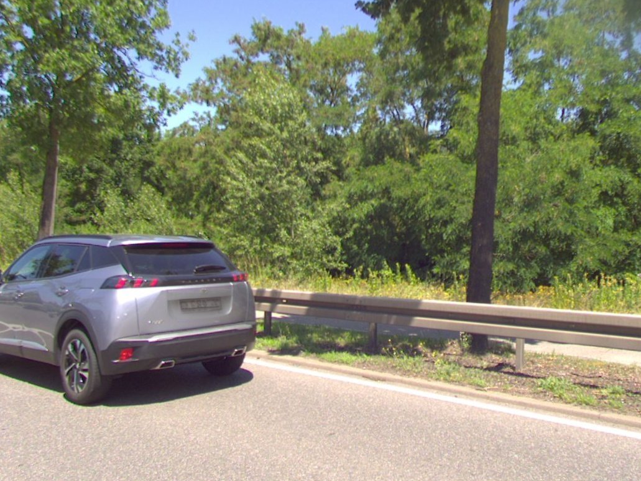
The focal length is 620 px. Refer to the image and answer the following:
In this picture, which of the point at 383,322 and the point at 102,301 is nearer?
the point at 102,301

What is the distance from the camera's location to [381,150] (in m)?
25.6

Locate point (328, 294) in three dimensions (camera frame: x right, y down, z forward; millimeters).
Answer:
(80, 474, 5620)

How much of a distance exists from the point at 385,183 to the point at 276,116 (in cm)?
426

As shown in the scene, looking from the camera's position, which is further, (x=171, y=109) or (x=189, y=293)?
(x=171, y=109)

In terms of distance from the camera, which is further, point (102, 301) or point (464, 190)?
point (464, 190)

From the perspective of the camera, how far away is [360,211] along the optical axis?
921 inches

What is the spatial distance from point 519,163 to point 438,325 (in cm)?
1139

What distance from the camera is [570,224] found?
49.9 feet

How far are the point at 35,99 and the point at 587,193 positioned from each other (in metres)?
13.3

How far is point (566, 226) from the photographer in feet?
49.1

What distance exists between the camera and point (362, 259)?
24.1 meters

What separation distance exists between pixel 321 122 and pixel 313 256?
7.34 m

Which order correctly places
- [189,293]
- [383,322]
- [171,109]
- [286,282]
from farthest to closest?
1. [171,109]
2. [383,322]
3. [286,282]
4. [189,293]

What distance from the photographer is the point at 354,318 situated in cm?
743

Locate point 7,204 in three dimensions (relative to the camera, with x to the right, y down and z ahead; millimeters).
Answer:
(-17345, -1953, 35633)

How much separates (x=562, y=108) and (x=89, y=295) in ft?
51.3

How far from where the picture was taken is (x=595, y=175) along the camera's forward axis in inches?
652

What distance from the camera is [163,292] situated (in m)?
4.82

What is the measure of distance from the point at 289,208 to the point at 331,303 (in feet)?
53.9

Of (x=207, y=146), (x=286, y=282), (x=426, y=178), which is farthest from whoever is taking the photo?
(x=207, y=146)

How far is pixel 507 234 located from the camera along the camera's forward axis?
49.5ft

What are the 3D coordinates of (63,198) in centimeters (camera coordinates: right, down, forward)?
(-1437, -228, 3587)
